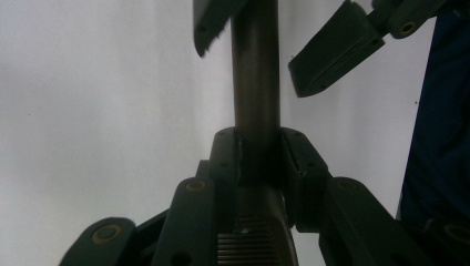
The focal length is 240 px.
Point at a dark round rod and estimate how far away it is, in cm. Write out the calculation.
Position in the image: (255, 36)
Endpoints: (233, 75), (279, 74)
Size in the image = sqrt((279 - 233)^2 + (75 - 74)^2) = 46 px
True size ≈ 1.5 cm
Depth = focal length * true size / size in the image = 240 * 1.5 / 46 = 7.8 cm
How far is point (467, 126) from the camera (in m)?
0.26
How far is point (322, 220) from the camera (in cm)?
7.0
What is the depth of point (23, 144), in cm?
16.2
